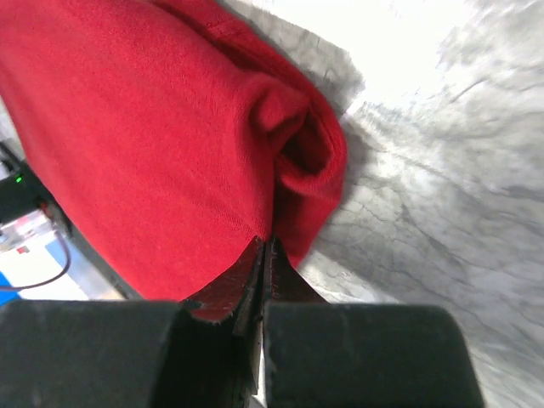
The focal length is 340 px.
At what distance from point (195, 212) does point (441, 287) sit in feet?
0.368

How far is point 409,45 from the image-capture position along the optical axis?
0.278ft

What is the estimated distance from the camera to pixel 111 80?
6.06 inches

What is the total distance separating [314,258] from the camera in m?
0.156

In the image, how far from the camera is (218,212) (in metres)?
0.153

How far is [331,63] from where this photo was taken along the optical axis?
0.331 feet

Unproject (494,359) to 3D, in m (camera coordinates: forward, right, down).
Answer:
(0.117, 0.077, 0.056)

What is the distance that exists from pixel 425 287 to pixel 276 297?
0.068 meters

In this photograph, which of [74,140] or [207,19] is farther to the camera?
[74,140]

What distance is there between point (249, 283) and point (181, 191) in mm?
86

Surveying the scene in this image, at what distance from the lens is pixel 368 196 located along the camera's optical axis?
11.7cm

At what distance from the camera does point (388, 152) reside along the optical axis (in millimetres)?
104

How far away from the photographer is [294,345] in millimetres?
31

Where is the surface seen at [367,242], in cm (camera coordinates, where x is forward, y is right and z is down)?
(12.9, 3.4, 1.6)

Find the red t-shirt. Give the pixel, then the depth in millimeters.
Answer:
[144,144], 163 millimeters

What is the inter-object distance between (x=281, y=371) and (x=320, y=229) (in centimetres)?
11.0

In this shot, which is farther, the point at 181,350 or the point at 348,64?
the point at 348,64

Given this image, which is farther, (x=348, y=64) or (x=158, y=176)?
(x=158, y=176)
